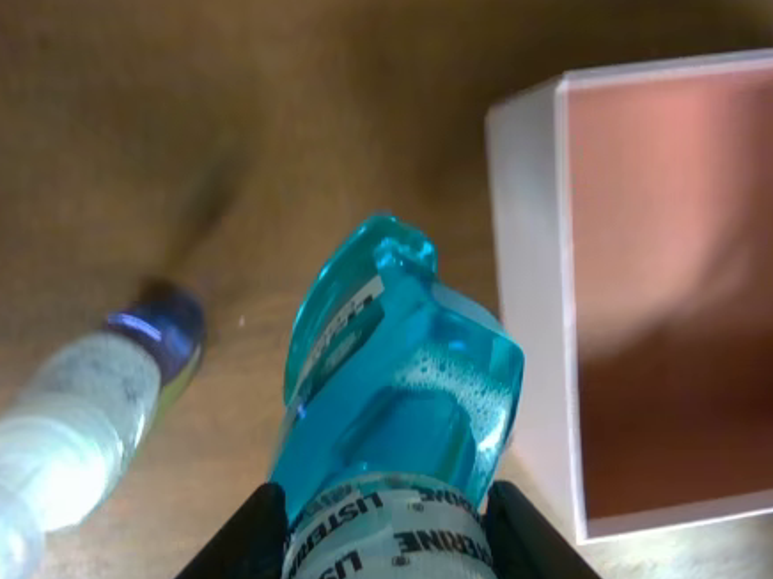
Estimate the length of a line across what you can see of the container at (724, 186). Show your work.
Real size ≈ 19.5 cm
Edge pixels: (714, 58), (764, 510)
Size in pixels = √((764 − 714)² + (510 − 58)²) = 455 px
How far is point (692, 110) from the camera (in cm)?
30.4
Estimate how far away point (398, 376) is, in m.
0.10
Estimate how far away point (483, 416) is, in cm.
10.7
